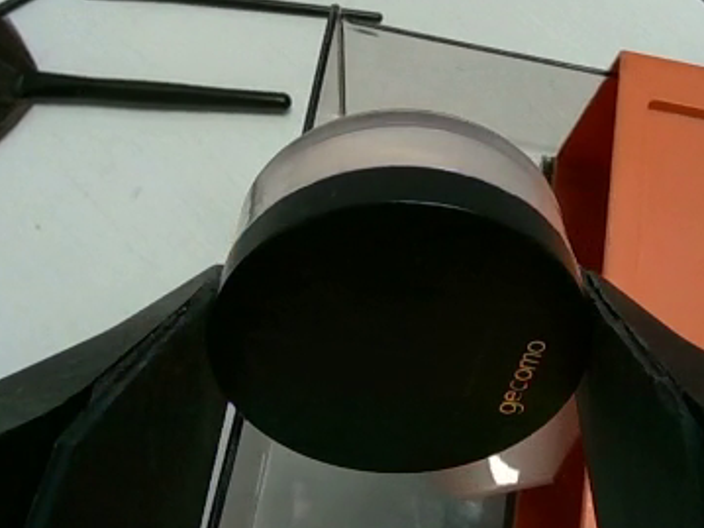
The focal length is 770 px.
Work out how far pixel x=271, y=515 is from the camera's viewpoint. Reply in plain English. Roughly 39 cm from the viewpoint.
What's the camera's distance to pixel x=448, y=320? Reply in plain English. Its depth is about 12 cm.
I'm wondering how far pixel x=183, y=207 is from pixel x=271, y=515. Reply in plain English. The distance is about 17 cm.
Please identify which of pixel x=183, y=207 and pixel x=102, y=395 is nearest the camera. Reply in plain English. The nearer one is pixel x=102, y=395.
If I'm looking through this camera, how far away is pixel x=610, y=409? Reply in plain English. Roughly 11 cm.
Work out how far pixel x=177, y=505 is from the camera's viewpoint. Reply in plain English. Its depth is about 12 cm.
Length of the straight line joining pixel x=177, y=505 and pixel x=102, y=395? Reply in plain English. Around 3 cm.
